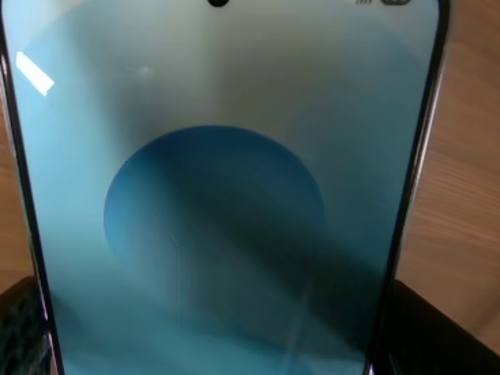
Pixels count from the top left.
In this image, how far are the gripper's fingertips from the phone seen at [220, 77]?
5.1 centimetres
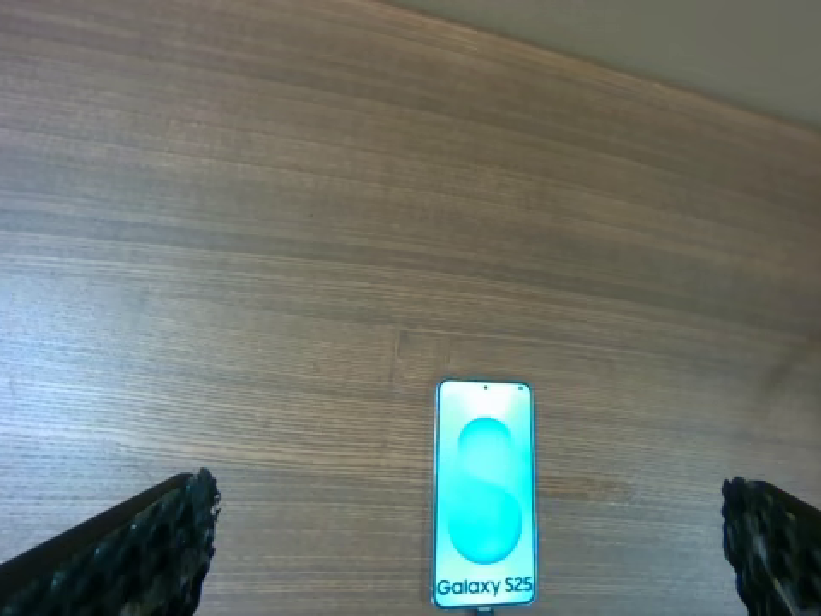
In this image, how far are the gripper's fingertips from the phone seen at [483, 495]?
29.1 centimetres
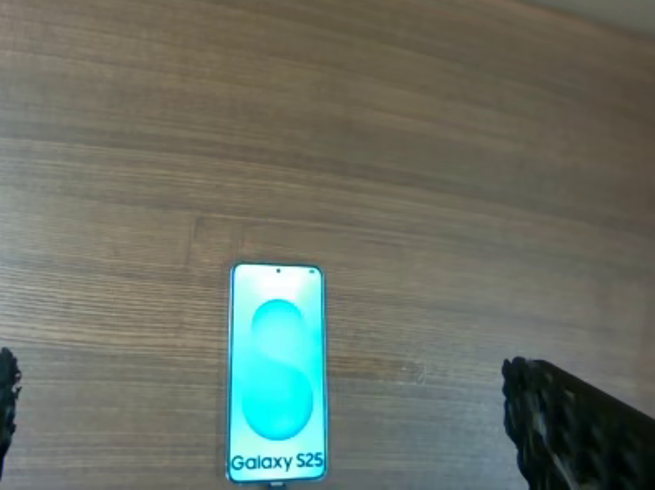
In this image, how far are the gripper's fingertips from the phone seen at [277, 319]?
29.2 centimetres
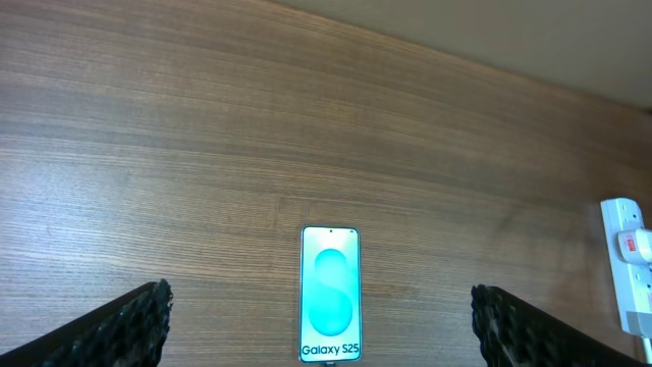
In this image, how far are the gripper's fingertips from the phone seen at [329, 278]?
29.1 centimetres
